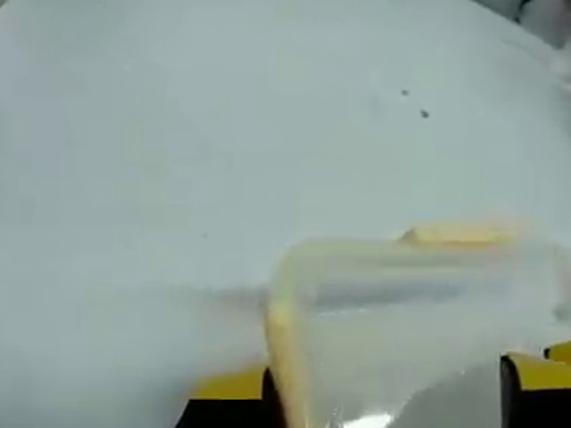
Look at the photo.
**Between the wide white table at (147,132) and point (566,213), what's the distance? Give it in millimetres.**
About 410mm apart.

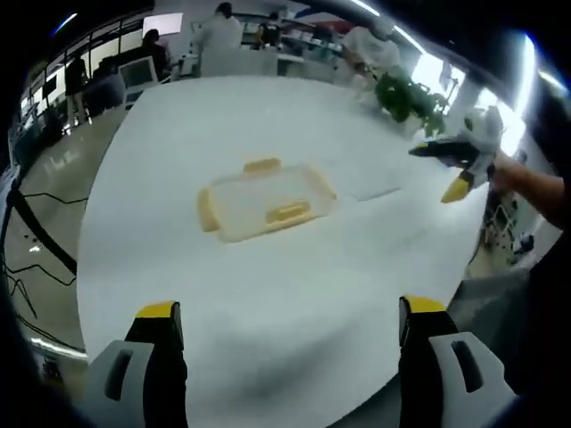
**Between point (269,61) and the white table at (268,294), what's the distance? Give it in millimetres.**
About 1133mm apart.

